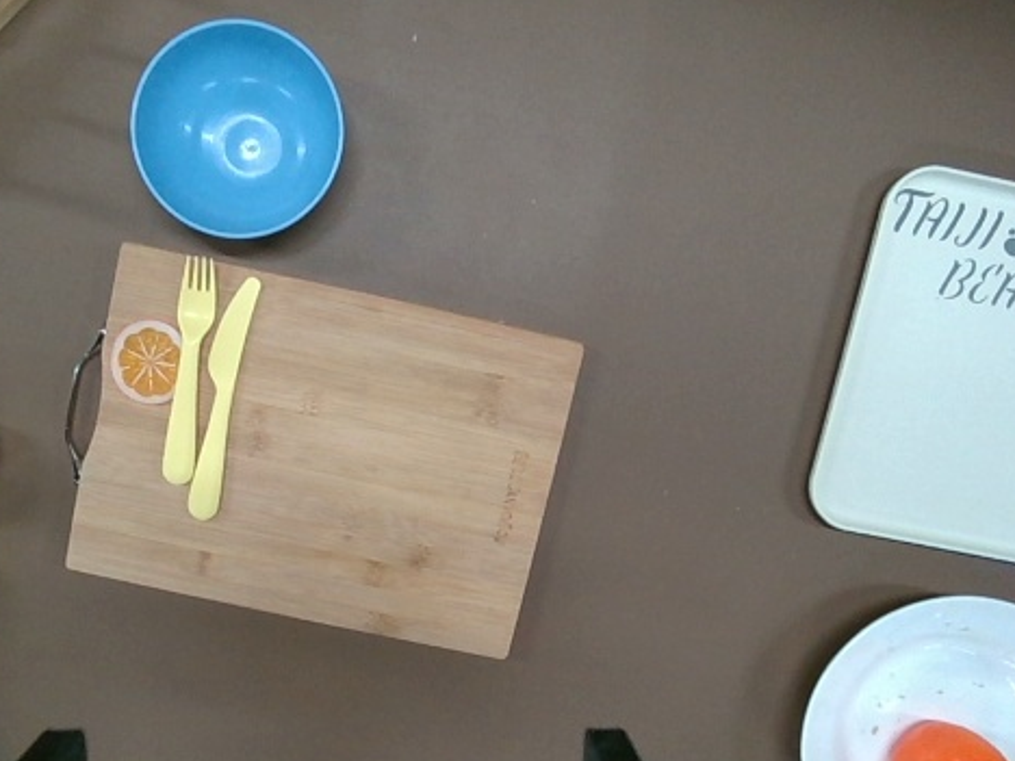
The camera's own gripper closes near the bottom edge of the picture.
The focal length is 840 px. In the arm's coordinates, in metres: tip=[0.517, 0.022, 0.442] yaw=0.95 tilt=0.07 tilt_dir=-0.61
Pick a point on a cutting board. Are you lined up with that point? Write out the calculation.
Cutting board: at (395, 426)
Spot straight below the gripper: (376, 418)
Error right in the image: about 0.013 m
Error up in the image: about -0.005 m
Image right, in the arm's axes = (cos(yaw), sin(yaw)) = (cos(0.95), sin(0.95)) = (0.582, 0.813)
Image up, in the arm's axes = (-sin(yaw), cos(yaw)) = (-0.813, 0.582)
Move = error right * image right + error up * image up = 0.013 * (0.582, 0.813) + (-0.005) * (-0.813, 0.582) = (0.012, 0.008) m
Target = tip + move = (0.517, 0.022) + (0.012, 0.008) = (0.529, 0.030) m
Length of the move = sqrt(0.012^2 + 0.008^2) = 0.014 m
Lined up (within 0.02 m)? 0.014 < 0.02, so yes
